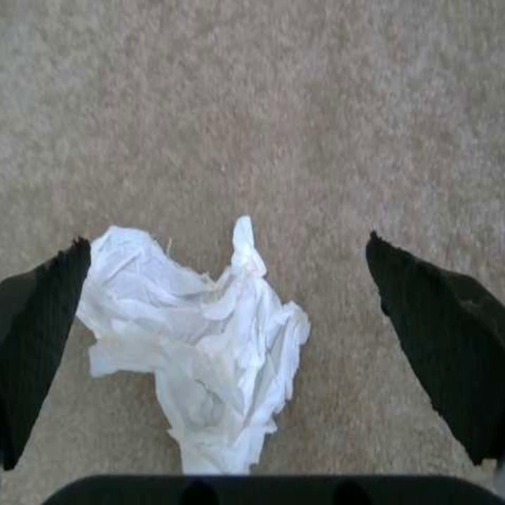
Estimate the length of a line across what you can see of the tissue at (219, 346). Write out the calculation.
Actual size ≈ 10.2 cm
Endpoints: (89, 356), (306, 340)
Size in the image = √((306 - 89)² + (356 - 340)²) = 218 px
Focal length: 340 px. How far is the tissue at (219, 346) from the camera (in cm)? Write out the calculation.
Distance from the camera = focal length × actual size / size in the image = 340 × 10.2 / 218 = 15.9 cm
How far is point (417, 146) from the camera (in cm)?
20.8
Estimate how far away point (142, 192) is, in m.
0.187
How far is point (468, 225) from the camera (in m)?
0.196
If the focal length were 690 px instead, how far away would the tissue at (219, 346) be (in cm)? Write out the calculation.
Distance from the camera = focal length × actual size / size in the image = 690 × 10.2 / 218 = 32.3 cm
